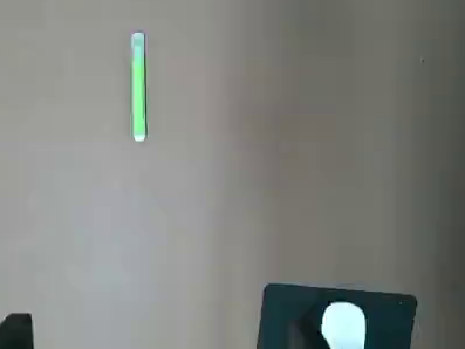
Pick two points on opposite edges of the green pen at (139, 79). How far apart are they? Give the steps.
Physical size ≈ 13.6 cm
Edge pixels: (139, 32), (139, 141)
Size in pixels = 141 - 32 = 109 px
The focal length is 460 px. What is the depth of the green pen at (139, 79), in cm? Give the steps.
Depth = focal length * physical size / size in pixels = 460 * 13.6 / 109 = 57.4 cm
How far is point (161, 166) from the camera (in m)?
0.59
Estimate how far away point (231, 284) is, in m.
0.61
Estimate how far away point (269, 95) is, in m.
0.57
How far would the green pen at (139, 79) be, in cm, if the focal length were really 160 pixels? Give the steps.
Depth = focal length * physical size / size in pixels = 160 * 13.6 / 109 = 20.0 cm
